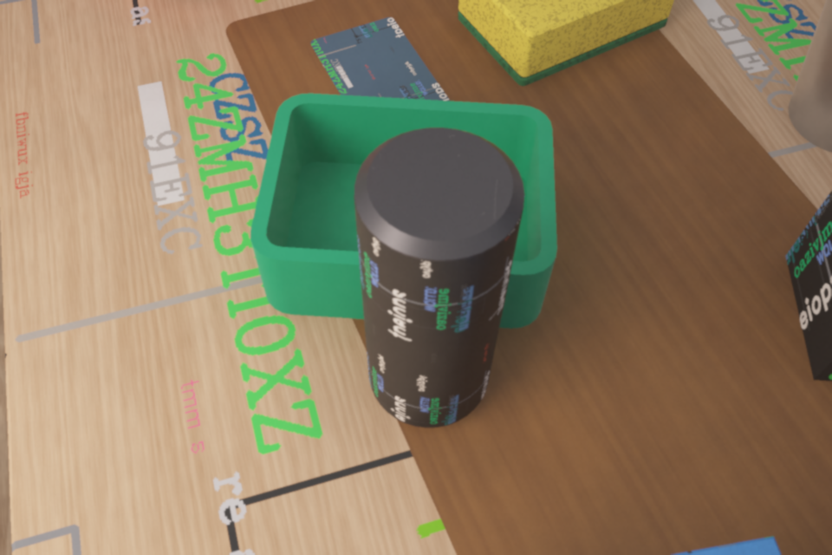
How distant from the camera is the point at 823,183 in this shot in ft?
1.386

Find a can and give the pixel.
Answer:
(434,268)

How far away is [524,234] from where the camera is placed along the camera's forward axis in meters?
0.397

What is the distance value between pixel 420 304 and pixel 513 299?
0.103 meters

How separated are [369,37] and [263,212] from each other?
0.581ft

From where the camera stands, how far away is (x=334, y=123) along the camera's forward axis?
397mm

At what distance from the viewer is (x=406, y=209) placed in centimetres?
23.9

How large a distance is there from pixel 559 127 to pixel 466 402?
18.4 cm

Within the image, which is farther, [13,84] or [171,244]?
[13,84]

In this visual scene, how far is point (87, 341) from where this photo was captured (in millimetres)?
365

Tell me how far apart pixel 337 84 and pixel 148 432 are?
8.72 inches

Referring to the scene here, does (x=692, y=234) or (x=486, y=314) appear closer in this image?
(x=486, y=314)

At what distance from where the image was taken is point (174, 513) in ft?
1.059

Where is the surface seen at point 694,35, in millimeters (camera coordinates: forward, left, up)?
(485, -169, 146)

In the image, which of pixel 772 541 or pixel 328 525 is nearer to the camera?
pixel 772 541

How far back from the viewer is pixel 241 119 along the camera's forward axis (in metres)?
0.442

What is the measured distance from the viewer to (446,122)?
0.391 metres

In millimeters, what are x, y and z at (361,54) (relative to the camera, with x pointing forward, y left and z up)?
(471, 32, 131)
